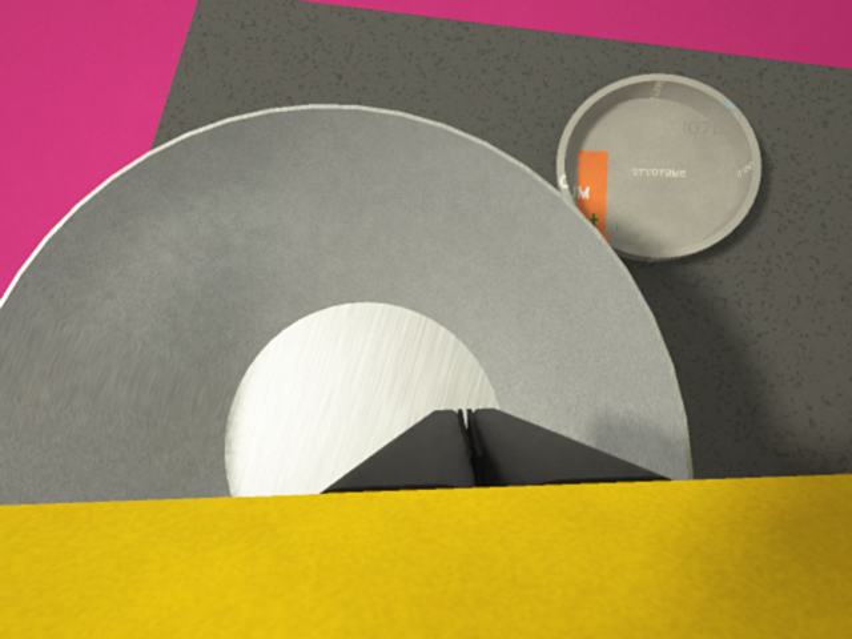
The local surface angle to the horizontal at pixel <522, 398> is 46°.
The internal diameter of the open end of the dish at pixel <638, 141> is 7.3 cm.
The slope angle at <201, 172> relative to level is 78°.
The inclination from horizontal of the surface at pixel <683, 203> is 0°.
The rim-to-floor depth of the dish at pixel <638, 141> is 1.1 cm.
